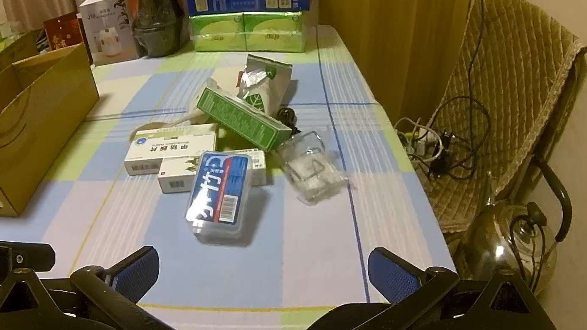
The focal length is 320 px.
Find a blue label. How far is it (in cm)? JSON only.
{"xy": [220, 177], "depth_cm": 31.8}
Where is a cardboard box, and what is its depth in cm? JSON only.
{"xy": [47, 102], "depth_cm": 41.8}
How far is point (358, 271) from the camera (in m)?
0.278
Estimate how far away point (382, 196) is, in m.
0.349
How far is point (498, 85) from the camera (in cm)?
62.7
